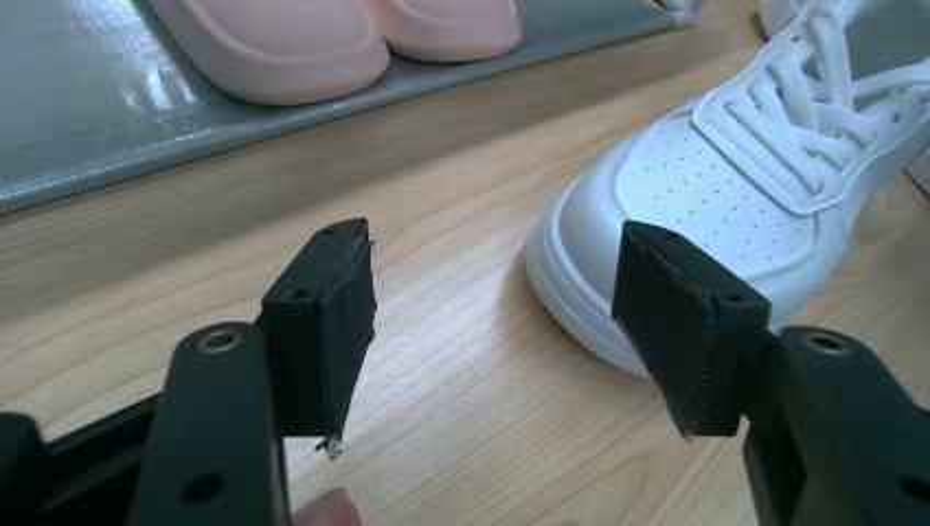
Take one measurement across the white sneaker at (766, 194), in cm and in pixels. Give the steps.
Physical size ≈ 8.5 cm
Opposite edges: (697, 100), (827, 277)
Size in pixels = sqrt((827 - 697)^2 + (277 - 100)^2) = 220 px
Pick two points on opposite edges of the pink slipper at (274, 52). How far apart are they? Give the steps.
Physical size ≈ 8.8 cm
Opposite edges: (187, 52), (387, 52)
Size in pixels = 387 - 187 = 200 px
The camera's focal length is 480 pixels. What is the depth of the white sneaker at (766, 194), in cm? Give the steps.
Depth = focal length * physical size / size in pixels = 480 * 8.5 / 220 = 18.5 cm
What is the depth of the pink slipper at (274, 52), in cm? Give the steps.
Depth = focal length * physical size / size in pixels = 480 * 8.8 / 200 = 21.1 cm
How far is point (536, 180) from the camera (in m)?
0.24
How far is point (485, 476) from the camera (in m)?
0.16
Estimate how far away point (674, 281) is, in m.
0.09
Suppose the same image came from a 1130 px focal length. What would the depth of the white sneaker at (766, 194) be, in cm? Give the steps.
Depth = focal length * physical size / size in pixels = 1130 * 8.5 / 220 = 43.7 cm
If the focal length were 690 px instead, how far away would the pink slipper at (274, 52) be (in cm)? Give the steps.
Depth = focal length * physical size / size in pixels = 690 * 8.8 / 200 = 30.4 cm
